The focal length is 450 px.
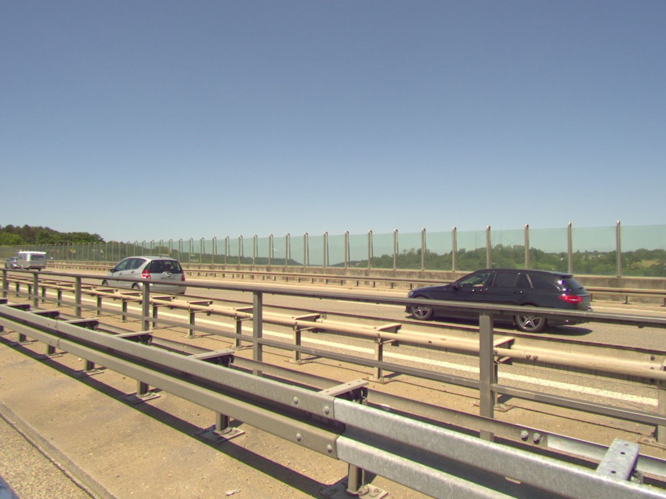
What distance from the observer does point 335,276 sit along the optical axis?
30840 mm

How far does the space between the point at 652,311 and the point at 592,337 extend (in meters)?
1.41

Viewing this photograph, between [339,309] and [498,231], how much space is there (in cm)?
1249

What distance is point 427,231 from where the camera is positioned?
26.5 metres

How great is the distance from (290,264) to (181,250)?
16113 millimetres

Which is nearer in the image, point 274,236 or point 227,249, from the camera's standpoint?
point 274,236

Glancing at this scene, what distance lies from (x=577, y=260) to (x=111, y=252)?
51909mm

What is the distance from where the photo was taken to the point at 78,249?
63.5 meters

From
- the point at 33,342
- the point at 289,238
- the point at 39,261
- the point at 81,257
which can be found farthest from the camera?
the point at 81,257

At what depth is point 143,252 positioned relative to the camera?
5025cm

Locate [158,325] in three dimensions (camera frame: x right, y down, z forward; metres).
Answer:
(-3.68, 1.56, 9.44)

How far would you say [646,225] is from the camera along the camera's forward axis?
1934cm

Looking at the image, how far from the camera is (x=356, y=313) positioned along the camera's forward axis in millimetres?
13828

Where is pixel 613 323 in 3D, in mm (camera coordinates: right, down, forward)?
(5754, 1484, 9184)

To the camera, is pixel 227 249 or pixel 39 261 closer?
pixel 227 249

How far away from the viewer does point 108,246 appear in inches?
2244

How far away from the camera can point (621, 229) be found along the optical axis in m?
20.0

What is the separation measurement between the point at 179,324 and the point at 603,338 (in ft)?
30.2

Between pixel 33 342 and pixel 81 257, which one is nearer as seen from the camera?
pixel 33 342

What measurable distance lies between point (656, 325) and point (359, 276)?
21362 mm

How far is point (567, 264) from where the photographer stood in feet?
70.4

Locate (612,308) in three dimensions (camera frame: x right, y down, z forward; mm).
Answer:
(5669, 1165, 9074)

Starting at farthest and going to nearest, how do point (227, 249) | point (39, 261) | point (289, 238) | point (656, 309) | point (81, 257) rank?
point (81, 257) → point (39, 261) → point (227, 249) → point (289, 238) → point (656, 309)
